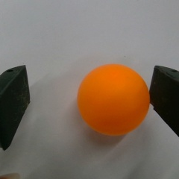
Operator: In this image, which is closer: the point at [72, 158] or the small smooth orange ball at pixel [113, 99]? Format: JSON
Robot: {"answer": "small smooth orange ball at pixel [113, 99]"}
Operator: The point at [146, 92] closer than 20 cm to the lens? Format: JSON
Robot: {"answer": true}
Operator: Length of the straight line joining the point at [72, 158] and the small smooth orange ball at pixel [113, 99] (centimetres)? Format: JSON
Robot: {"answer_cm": 4.9}
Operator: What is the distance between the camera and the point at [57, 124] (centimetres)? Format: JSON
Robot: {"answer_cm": 10.3}
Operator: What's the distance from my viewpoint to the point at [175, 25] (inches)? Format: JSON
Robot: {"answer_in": 5.8}
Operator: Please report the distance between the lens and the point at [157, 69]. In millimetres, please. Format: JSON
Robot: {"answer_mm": 94}
